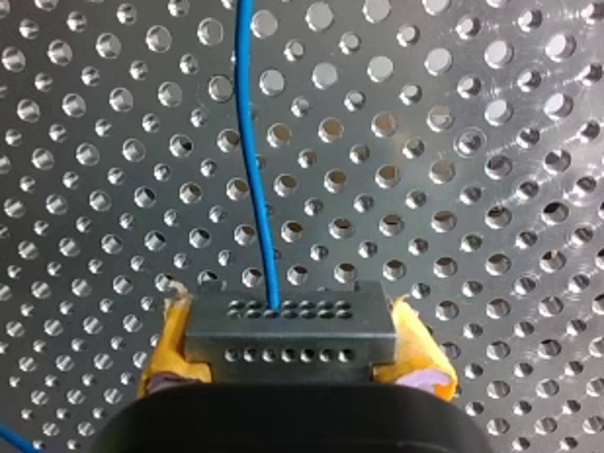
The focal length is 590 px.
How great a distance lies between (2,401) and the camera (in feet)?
0.968

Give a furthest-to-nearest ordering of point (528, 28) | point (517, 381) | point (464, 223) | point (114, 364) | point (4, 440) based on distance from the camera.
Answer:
point (4, 440)
point (114, 364)
point (517, 381)
point (464, 223)
point (528, 28)

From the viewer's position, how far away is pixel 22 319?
0.274m

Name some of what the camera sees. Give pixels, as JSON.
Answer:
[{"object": "connector", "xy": [288, 330]}]

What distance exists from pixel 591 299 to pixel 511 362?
0.041 metres

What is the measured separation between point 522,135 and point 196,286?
0.145 meters

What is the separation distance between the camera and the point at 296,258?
24.6cm

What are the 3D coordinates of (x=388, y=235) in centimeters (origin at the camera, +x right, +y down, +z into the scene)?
(3.5, 0.4, 23.8)

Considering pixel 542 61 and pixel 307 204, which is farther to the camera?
pixel 307 204

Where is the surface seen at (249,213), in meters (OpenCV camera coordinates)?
(-0.022, -0.005, 0.241)

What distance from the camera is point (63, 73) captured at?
22.8cm

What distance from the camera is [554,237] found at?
0.757ft

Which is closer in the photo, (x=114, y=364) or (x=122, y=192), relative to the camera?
(x=122, y=192)

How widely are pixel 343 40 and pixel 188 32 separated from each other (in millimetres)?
57

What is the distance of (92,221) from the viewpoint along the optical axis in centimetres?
25.0

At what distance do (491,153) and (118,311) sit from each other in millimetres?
174

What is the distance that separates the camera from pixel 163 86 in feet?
0.738

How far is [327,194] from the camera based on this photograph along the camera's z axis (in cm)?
23.4
